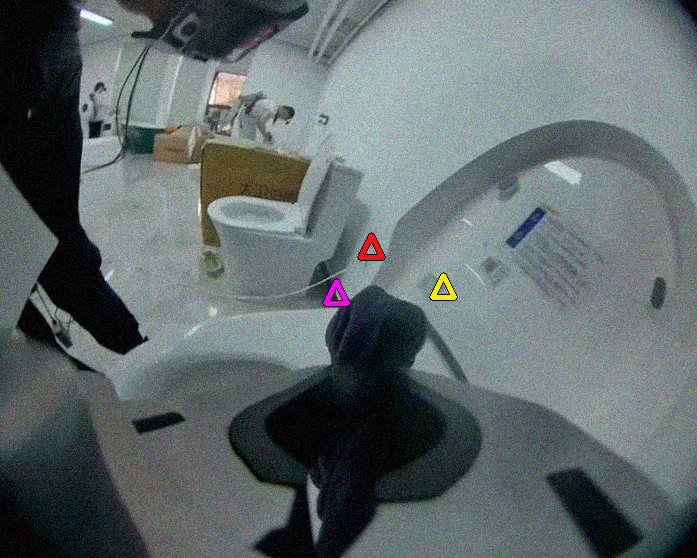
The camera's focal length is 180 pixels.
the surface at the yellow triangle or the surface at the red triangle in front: surface at the yellow triangle
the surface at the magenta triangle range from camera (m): 1.018
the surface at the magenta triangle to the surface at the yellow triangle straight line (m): 0.757
